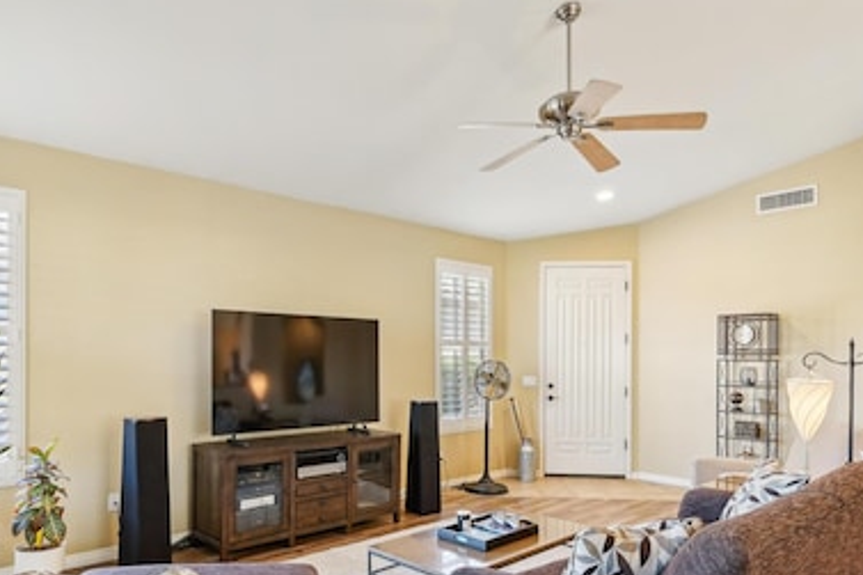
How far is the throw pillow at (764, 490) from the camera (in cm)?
224.0
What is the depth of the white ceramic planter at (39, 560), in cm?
320.8
